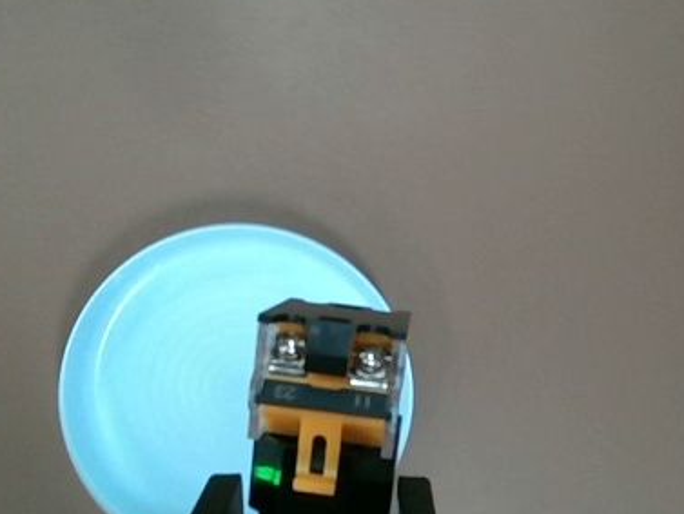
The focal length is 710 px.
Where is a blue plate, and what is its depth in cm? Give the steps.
Position in the image: (160, 349)
Edges: (83, 483), (298, 234)
Apparent size = sqrt((298 - 83)^2 + (483 - 234)^2) = 329 px
Physical size ≈ 17.4 cm
Depth = focal length * physical size / apparent size = 710 * 17.4 / 329 = 37.6 cm
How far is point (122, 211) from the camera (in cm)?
37.1
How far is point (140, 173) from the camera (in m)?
0.369
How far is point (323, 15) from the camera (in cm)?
36.6
